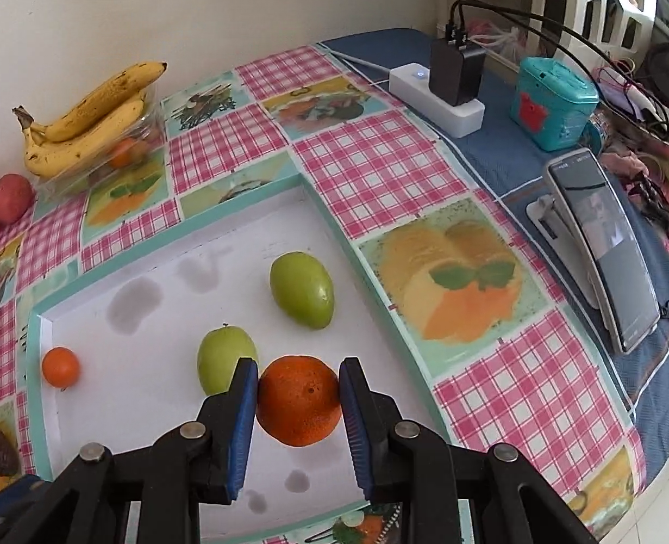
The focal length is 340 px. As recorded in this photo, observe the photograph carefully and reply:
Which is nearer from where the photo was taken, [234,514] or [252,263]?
[234,514]

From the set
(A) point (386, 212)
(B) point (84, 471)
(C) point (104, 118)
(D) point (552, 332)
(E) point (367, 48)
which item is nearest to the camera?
(B) point (84, 471)

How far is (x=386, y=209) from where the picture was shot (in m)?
0.274

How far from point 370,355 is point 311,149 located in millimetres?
200

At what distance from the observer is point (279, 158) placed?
0.304 m

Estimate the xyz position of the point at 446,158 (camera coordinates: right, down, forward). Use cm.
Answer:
(10.9, -10.7, 29.4)

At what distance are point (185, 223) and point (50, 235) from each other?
0.229m

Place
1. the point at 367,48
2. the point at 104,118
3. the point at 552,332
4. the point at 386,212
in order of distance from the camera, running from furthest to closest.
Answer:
the point at 367,48, the point at 104,118, the point at 386,212, the point at 552,332

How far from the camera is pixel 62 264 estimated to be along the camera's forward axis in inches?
10.74

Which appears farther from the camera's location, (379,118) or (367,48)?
(367,48)

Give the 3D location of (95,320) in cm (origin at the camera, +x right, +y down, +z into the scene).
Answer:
(-21.2, 4.3, 24.0)

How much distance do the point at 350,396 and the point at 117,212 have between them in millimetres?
322

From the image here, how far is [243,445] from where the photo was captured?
7.6 centimetres

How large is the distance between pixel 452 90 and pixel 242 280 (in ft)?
0.887

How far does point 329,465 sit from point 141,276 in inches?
8.60

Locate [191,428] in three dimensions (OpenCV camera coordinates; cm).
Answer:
(-3.5, 3.9, 7.2)

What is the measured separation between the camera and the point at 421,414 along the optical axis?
0.186 m

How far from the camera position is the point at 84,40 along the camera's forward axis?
280mm

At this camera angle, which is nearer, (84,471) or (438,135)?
(84,471)

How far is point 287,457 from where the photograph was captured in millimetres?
184

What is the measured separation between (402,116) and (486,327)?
0.226m

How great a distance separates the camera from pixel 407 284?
23.9 cm

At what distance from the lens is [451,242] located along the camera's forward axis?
253mm
